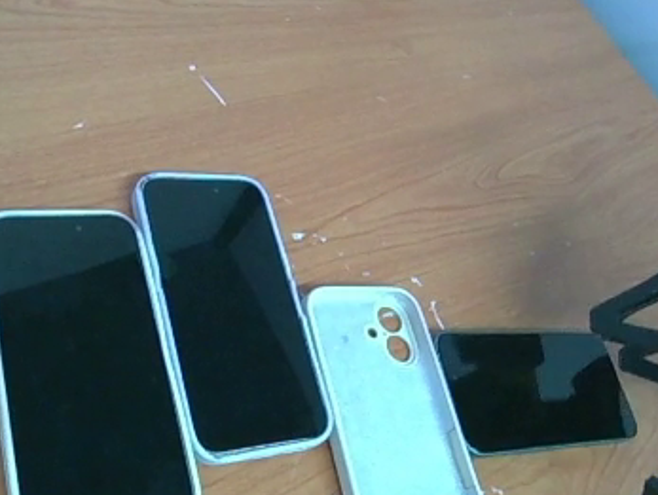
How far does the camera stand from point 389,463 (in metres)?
0.373

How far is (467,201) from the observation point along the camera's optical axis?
1.686ft

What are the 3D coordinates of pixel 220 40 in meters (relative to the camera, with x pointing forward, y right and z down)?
(0.471, -0.069, -0.132)

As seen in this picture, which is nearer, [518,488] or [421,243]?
[518,488]

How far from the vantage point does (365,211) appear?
0.459 metres

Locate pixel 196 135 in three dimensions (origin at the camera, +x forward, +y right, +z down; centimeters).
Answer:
(42.0, -7.6, -6.4)

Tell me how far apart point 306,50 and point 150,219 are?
8.01 inches

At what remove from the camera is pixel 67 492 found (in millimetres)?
280

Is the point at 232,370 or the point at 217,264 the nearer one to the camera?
the point at 232,370

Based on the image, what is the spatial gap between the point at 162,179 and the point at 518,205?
273 mm

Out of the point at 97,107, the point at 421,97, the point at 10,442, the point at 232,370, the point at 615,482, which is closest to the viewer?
the point at 10,442

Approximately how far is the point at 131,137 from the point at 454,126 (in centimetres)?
25.4

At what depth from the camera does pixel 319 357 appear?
37.3 cm

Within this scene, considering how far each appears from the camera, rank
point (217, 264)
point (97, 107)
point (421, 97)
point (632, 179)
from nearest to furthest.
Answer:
point (217, 264) < point (97, 107) < point (421, 97) < point (632, 179)

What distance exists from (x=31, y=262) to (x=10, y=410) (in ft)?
0.224

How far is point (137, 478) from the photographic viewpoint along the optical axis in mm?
297

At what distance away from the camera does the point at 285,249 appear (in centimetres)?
41.1

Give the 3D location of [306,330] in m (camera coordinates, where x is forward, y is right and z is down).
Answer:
(0.378, -0.012, 0.042)

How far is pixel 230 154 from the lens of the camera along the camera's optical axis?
0.426m

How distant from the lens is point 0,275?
0.308 m

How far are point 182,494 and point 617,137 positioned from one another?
517 millimetres

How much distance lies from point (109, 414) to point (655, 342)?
27.9cm

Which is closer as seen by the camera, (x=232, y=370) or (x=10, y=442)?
(x=10, y=442)
